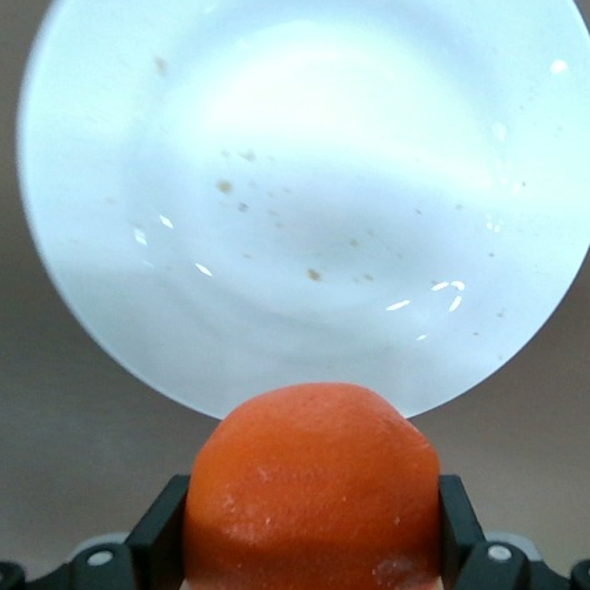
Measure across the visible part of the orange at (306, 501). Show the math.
Physical span ≈ 6.5 cm
Edge pixels: (186, 501), (439, 501)
Span in the image = 439 − 186 = 253 px
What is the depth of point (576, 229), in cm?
23.1
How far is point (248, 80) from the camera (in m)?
0.207
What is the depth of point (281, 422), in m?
0.140
